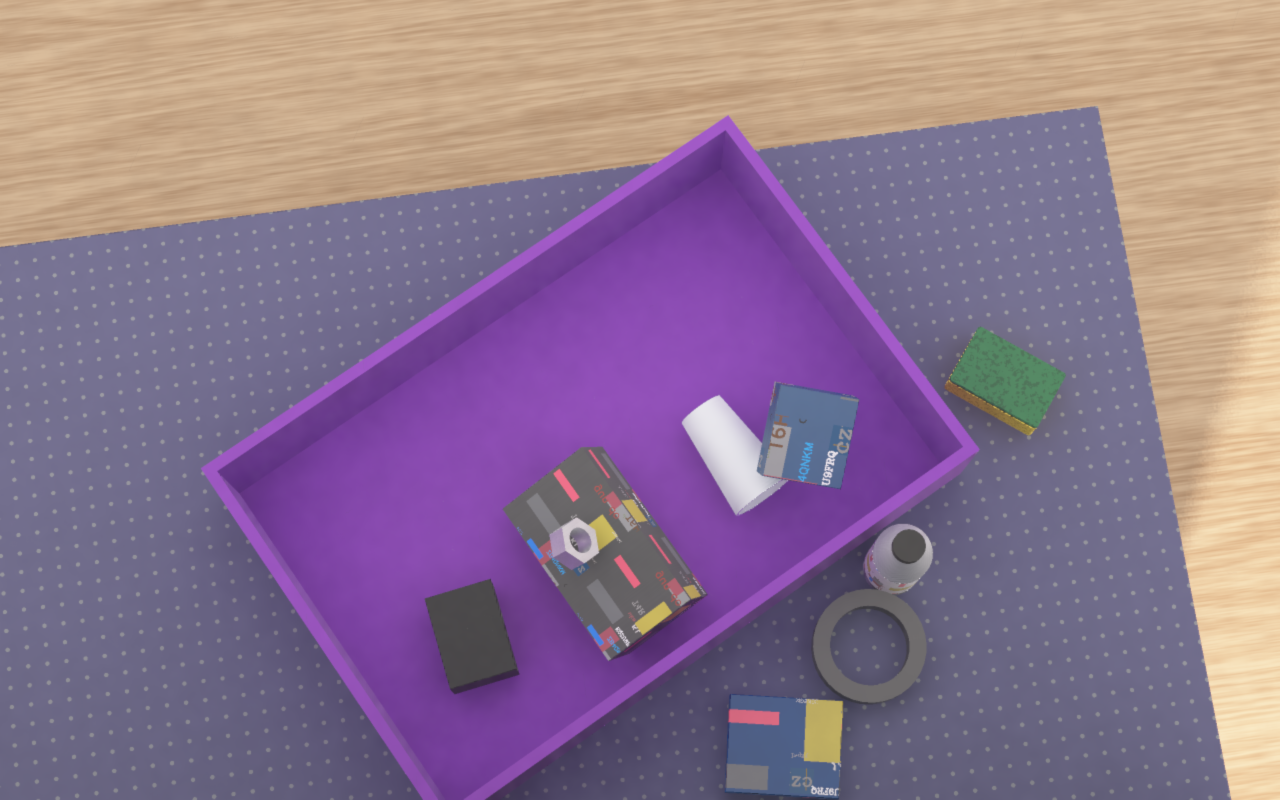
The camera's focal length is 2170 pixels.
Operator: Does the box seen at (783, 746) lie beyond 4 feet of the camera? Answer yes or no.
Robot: yes
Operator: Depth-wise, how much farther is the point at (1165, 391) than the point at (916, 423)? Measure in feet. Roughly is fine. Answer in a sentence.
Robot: From the camera, the point at (1165, 391) is more distant than the point at (916, 423) by 3 feet.
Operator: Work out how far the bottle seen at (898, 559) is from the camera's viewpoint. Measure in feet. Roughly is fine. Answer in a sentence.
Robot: The bottle seen at (898, 559) appears at a camera distance of 6 feet.
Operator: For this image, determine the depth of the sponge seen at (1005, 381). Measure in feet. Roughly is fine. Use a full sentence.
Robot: The distance between the camera and the sponge seen at (1005, 381) comes out to 7 feet.
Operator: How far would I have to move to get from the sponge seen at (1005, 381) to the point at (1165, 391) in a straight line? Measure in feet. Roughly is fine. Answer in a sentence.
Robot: The sponge seen at (1005, 381) and the point at (1165, 391) sit about 3 feet from each other.
